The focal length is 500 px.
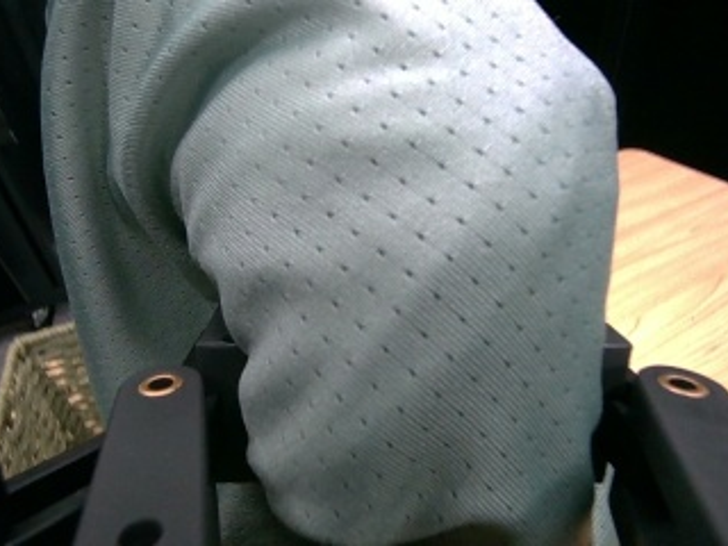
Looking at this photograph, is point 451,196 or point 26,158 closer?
point 451,196

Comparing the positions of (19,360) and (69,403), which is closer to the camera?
(19,360)

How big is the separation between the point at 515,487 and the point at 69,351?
0.325m

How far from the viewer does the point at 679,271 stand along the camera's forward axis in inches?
19.26

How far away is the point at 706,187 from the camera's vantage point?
0.604 meters

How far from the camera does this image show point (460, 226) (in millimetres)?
61

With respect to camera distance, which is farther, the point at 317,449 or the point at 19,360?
the point at 19,360

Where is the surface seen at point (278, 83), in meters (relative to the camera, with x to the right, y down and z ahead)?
(-0.011, -0.025, 0.065)

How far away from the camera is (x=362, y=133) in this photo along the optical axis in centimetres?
6.3

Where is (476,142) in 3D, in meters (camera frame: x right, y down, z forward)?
(0.014, -0.016, 0.062)

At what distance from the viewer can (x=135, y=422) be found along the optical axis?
61 millimetres

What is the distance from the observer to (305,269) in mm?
63

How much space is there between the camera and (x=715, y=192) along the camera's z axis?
0.594 metres

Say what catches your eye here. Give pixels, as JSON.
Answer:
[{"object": "dotted mesh fabric", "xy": [394, 253]}]

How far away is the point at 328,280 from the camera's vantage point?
2.47 inches

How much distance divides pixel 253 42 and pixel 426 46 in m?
0.024

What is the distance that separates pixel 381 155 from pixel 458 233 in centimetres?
1.4
